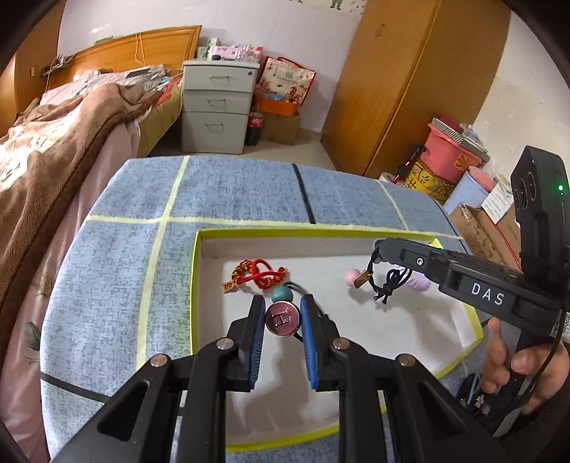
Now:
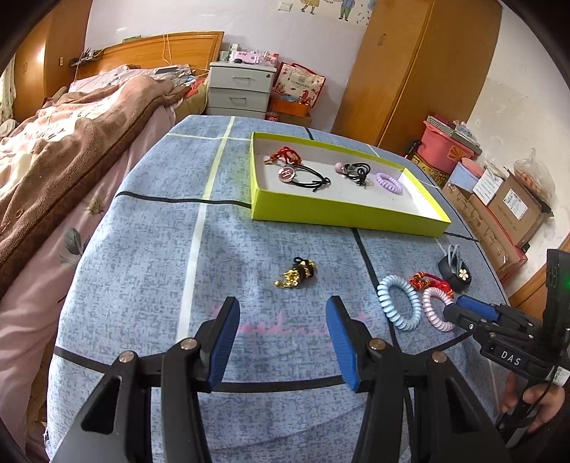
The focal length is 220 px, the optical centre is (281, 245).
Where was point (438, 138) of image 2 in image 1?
[444, 145]
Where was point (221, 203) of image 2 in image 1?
hidden
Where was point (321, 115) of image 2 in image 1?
[311, 113]
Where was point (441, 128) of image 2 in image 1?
[449, 133]
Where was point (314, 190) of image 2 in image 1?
hidden
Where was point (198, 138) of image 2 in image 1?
[125, 224]
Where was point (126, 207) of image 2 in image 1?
[58, 403]
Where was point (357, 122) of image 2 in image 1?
[352, 122]
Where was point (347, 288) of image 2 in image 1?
out of view
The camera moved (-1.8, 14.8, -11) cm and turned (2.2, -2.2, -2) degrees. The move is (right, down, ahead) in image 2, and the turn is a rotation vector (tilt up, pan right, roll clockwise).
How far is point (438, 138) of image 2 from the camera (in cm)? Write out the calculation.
Same point in image 1: (444, 145)
Lens distortion: too large to triangulate
Estimated depth ≈ 81.4 cm
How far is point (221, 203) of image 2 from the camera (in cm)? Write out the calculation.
Same point in image 1: hidden, so can't triangulate
Estimated depth ≈ 20.7 cm
